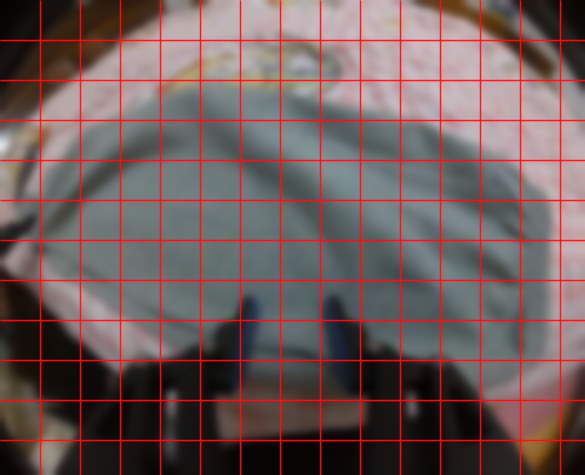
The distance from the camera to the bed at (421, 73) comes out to 0.191m.
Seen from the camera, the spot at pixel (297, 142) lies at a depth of 0.133m.
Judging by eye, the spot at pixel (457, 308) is 0.091m from the camera.
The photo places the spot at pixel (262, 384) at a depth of 0.102m.
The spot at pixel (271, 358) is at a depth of 0.104m.
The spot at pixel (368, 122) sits 0.125m from the camera.
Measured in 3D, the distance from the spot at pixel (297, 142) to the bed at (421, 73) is 0.234m.
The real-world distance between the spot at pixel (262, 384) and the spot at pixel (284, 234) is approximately 0.082m.
